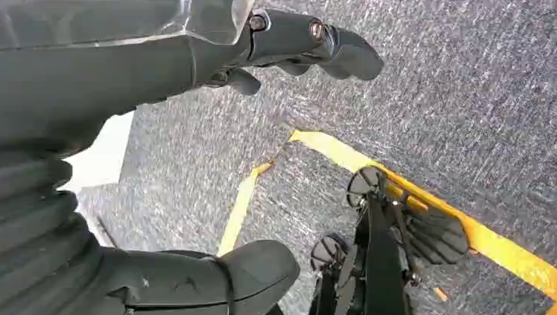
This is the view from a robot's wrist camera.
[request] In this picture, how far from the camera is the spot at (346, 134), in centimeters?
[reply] 63.0 cm
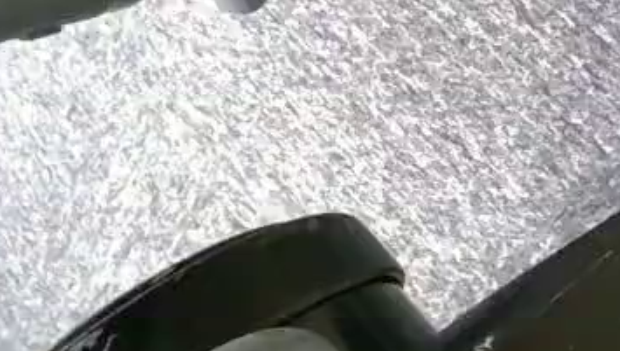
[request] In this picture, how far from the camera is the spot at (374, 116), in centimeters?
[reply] 69.8 cm
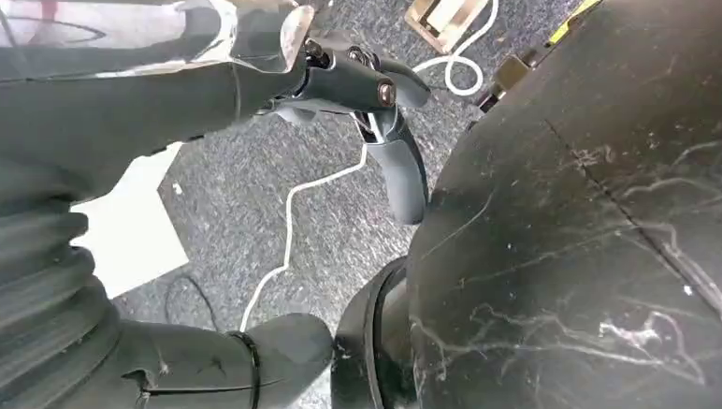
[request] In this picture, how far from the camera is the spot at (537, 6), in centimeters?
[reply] 54.4 cm
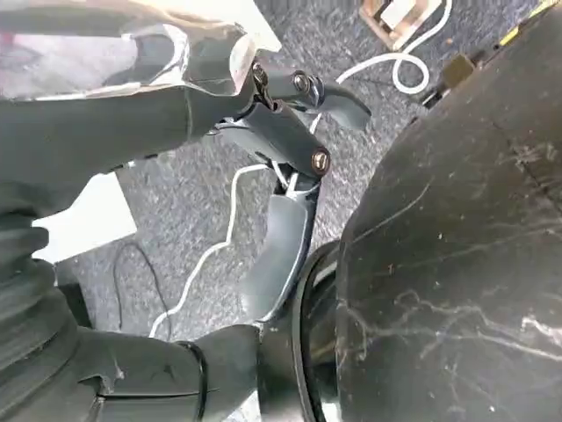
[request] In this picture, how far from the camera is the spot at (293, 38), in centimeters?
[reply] 73.0 cm
